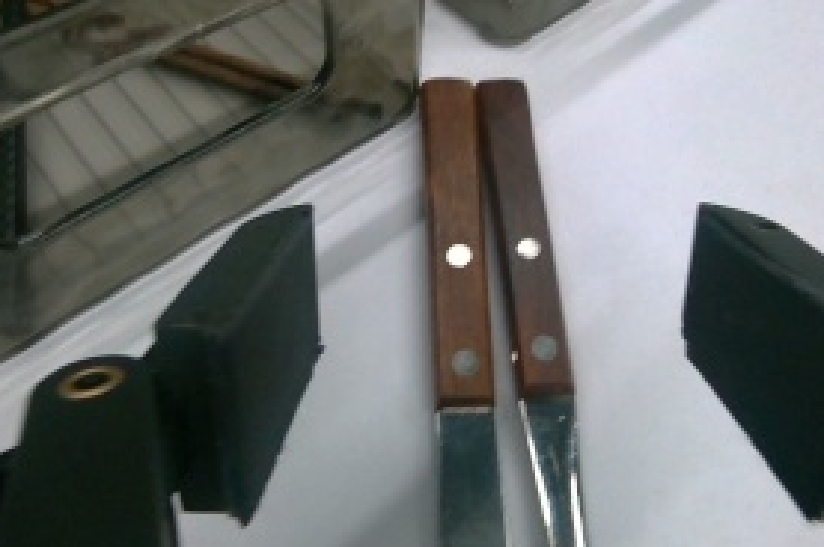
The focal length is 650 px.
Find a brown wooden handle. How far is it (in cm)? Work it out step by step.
Location: (528, 257)
Opposite edges: (499, 242), (549, 234)
Size in the image = √((549 - 499)² + (242 - 234)²) = 51 px
True size ≈ 1.3 cm
Depth = focal length × true size / size in the image = 650 × 1.3 / 51 = 16.6 cm
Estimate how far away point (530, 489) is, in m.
0.14
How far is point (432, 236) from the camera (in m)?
0.17
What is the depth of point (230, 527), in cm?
13.3
